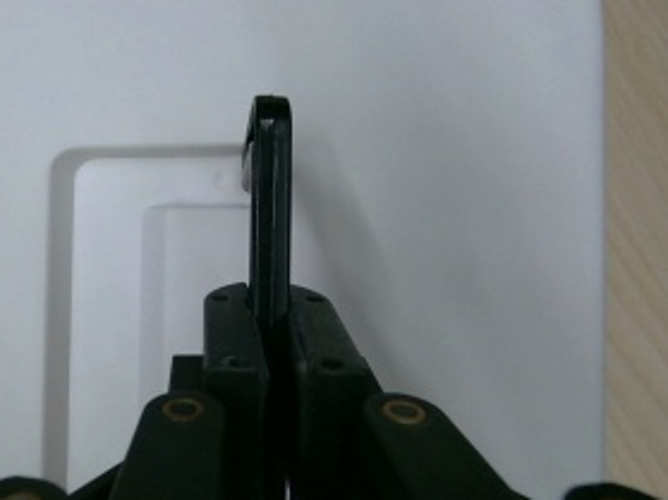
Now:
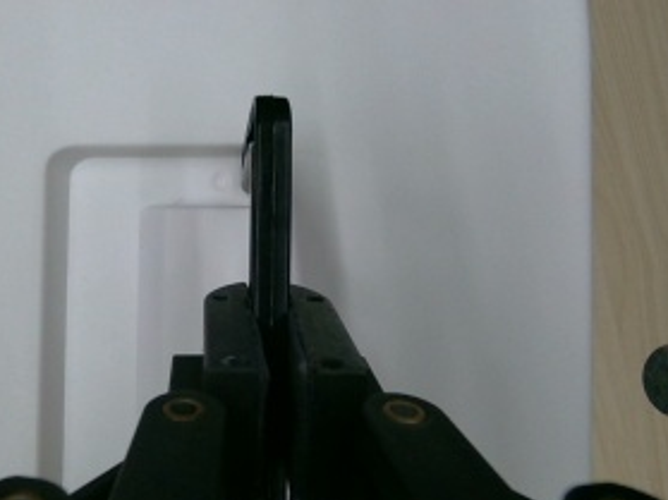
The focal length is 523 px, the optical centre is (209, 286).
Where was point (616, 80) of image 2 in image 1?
out of view
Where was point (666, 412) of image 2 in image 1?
out of view
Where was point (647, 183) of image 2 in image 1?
out of view
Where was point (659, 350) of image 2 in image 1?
out of view
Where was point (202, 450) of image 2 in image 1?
on the gripper
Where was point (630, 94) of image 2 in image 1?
out of view
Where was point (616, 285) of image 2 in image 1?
out of view
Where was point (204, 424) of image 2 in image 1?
on the gripper
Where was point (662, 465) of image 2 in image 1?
out of view
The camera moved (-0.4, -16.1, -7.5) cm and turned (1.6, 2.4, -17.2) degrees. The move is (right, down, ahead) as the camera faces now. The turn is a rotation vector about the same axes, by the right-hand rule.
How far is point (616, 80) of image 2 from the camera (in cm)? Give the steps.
In image 1: out of view, so can't triangulate
Depth ≈ 37.0 cm
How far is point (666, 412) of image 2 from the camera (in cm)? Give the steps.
In image 1: out of view, so can't triangulate
Depth ≈ 35.2 cm
